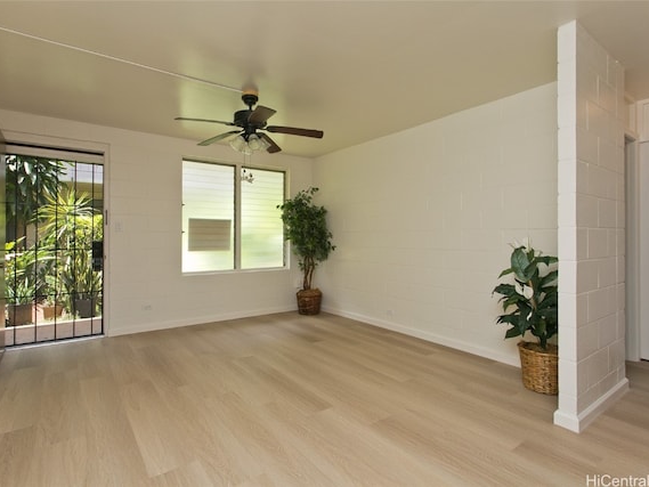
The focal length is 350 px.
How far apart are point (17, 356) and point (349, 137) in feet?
14.3

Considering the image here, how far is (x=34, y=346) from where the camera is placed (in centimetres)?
373

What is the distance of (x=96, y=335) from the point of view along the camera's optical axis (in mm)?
4107

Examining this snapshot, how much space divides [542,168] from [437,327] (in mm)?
1914

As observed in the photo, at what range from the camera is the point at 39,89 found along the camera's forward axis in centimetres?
303

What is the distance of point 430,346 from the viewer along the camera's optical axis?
12.6 feet

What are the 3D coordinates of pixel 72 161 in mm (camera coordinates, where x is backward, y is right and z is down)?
(-3999, -2945, -958)

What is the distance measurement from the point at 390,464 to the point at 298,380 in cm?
120

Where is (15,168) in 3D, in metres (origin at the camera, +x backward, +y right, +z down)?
(-3.74, -3.40, -0.83)

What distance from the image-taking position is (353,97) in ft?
10.8

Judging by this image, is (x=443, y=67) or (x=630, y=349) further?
(x=630, y=349)

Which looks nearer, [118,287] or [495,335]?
[495,335]

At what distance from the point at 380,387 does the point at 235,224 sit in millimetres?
3283

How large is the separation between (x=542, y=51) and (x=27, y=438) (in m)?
4.13

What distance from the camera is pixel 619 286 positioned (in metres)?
2.69

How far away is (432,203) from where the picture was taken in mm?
3996

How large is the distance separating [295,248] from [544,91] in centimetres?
358

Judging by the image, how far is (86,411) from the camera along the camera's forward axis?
232 centimetres

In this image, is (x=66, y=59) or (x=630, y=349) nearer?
(x=66, y=59)

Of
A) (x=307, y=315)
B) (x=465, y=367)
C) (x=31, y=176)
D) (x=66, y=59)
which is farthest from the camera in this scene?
(x=307, y=315)

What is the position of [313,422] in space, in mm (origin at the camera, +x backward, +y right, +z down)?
(-2231, -75, 1143)

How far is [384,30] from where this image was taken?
7.33 feet

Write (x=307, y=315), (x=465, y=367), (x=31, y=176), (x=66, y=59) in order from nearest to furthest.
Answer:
(x=66, y=59), (x=465, y=367), (x=31, y=176), (x=307, y=315)
